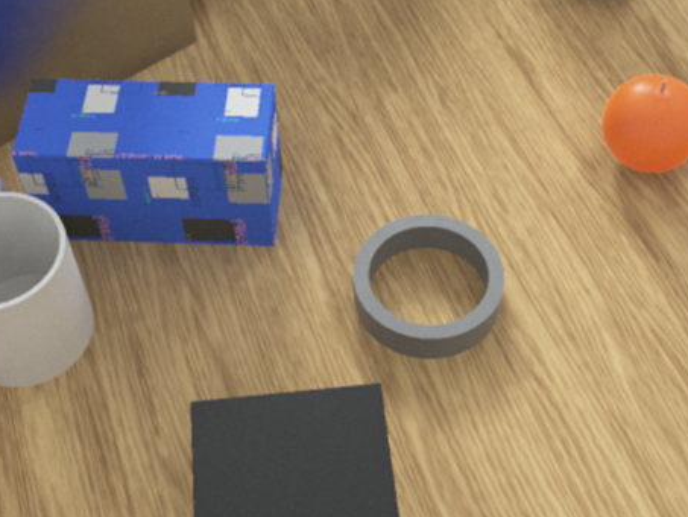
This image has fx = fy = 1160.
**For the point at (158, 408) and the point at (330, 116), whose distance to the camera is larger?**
The point at (330, 116), I'd say.

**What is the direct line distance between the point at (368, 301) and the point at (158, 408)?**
Just about 0.144 m.

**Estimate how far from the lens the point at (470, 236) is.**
Looks like 0.752 m.

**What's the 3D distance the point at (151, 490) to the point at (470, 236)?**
I'd say 0.256 m.

